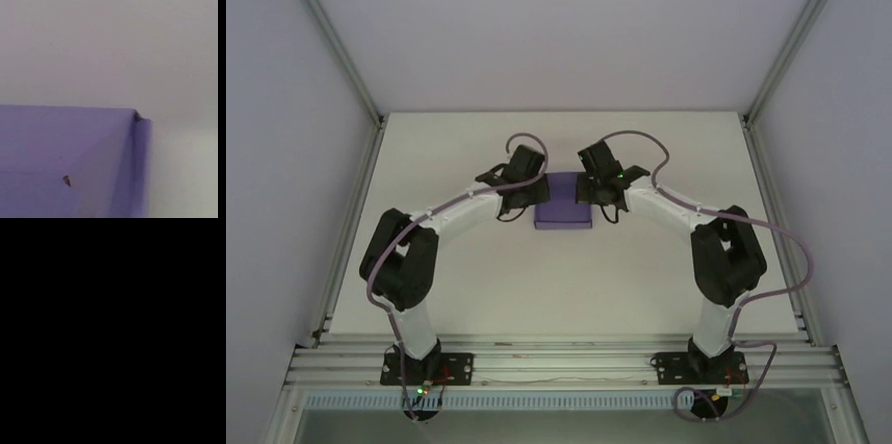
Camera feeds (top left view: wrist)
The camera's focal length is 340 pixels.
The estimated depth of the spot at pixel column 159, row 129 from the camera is 0.191 m.
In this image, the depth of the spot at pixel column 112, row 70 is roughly 0.201 m.
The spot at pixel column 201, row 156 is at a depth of 0.186 m.
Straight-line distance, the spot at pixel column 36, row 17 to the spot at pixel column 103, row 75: 0.059 m.
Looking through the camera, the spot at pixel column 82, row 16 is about 0.209 m away.
